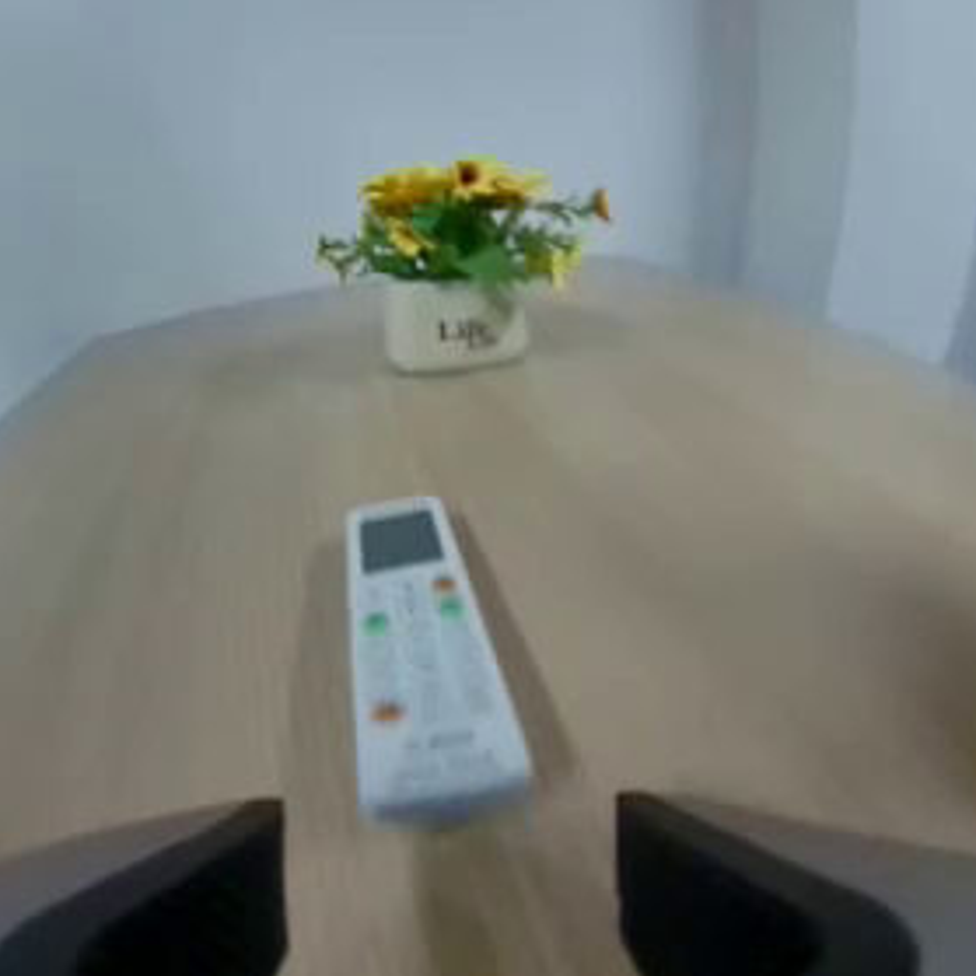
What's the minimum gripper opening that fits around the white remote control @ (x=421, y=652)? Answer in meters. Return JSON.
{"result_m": 0.050}

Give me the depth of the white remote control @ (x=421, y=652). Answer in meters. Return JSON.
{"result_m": 0.179}

